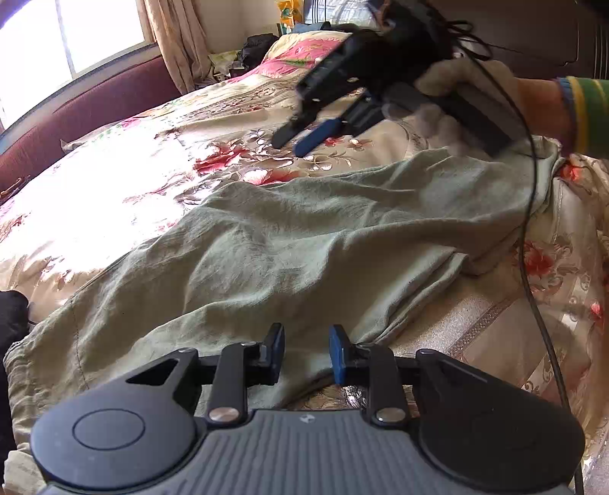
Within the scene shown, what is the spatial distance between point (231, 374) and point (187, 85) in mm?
2291

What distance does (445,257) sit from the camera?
0.191m

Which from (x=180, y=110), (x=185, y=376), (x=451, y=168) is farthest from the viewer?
(x=180, y=110)

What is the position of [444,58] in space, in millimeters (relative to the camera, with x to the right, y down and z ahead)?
(117, -174, 171)

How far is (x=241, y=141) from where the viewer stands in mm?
450

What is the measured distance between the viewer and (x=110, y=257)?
0.258 meters

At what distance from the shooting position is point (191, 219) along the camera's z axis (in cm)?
24.9

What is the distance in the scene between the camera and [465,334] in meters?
0.153

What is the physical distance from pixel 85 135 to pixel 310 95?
204.1 centimetres

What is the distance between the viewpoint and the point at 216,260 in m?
0.213

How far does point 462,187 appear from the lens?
10.76 inches

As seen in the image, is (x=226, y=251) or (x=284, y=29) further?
(x=284, y=29)

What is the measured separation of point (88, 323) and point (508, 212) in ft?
1.353

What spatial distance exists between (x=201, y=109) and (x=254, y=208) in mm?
645

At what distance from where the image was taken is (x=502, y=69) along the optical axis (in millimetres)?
149

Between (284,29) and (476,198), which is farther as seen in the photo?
(284,29)

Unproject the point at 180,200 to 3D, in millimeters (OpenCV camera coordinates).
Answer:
(-160, -81, 331)

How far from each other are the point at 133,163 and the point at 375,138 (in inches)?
18.51

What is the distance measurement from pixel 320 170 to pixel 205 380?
11.69 inches

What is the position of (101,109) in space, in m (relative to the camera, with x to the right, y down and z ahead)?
(-1.457, -1.100, 1.392)

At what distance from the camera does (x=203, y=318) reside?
18.1cm

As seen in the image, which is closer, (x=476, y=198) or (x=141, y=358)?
(x=141, y=358)

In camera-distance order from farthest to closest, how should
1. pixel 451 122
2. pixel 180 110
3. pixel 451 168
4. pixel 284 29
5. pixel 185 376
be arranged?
pixel 284 29 → pixel 180 110 → pixel 451 168 → pixel 451 122 → pixel 185 376
